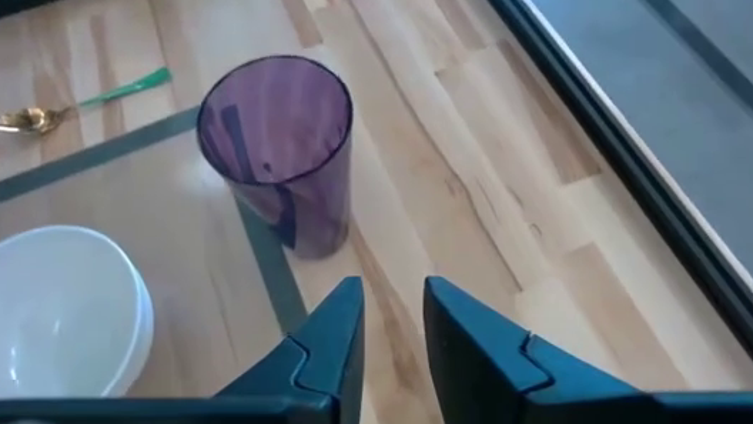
Query: Calculate the tool-frame translation, excluding approach, that aligns the gripper with the white bowl at <39, 327>. (in centimeters)
Result: 25.8 centimetres to the left and 14.5 centimetres down
Query: Please report the left/right offset of the purple cup at <273, 123> from the gripper. (in centimeters)
Result: 6.9 centimetres to the left
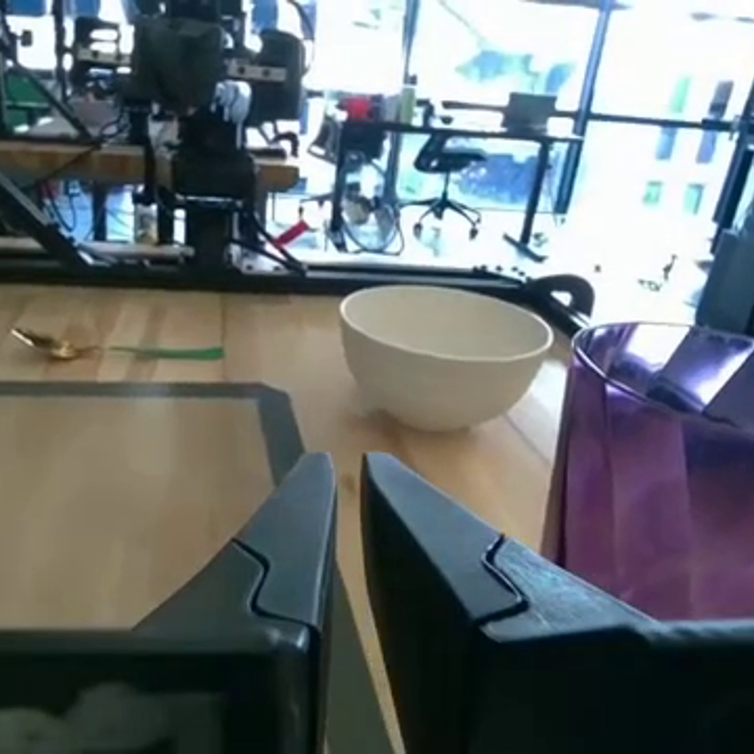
Query: Please report the left/right offset of the purple cup at <729, 449> from the gripper. (in centimeters)
Result: 9.8 centimetres to the right
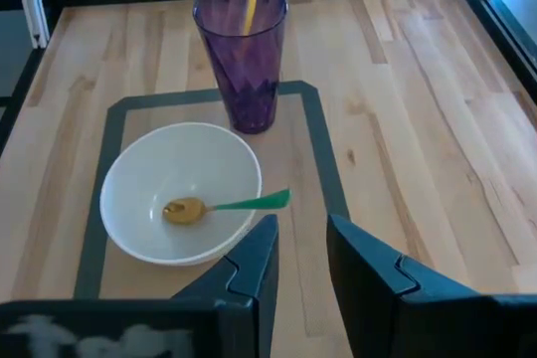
Query: Please report the left/right offset of the slim teal handle at <276, 200> from the gripper. (in centimeters)
Result: 1.2 centimetres to the left
